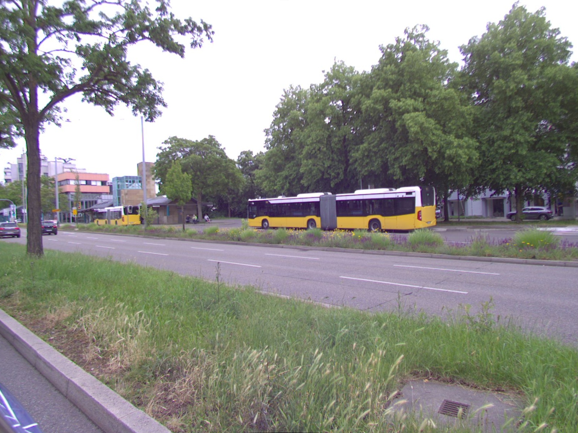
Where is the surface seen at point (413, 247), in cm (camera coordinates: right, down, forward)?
(507, 124, 1468)

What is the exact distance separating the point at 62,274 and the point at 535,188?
30.9m

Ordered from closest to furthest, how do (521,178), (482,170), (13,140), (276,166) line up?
1. (13,140)
2. (521,178)
3. (482,170)
4. (276,166)

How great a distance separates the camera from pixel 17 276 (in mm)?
7750

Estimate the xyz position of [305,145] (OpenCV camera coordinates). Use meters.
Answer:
(1.55, -6.34, 33.18)

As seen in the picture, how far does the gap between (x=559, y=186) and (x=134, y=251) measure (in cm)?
3047

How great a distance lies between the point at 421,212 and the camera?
76.6 ft

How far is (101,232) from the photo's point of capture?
39105mm

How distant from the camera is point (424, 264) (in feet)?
37.7

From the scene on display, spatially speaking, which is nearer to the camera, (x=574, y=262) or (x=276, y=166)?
(x=574, y=262)

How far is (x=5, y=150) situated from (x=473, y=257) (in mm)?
21554

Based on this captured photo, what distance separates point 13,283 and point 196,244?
15693mm

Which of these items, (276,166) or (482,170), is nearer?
(482,170)

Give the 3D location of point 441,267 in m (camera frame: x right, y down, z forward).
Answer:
(4.60, 1.50, 10.94)

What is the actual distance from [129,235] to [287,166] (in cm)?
1671

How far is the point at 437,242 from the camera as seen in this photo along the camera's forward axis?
48.2 feet

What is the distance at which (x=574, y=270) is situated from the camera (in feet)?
32.3

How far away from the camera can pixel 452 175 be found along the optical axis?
2735 centimetres

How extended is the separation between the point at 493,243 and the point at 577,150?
821 inches

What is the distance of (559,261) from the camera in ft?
35.8

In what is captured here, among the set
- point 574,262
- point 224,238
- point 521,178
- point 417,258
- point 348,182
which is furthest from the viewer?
point 348,182

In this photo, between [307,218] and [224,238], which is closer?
[224,238]

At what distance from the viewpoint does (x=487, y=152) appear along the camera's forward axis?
2630 centimetres
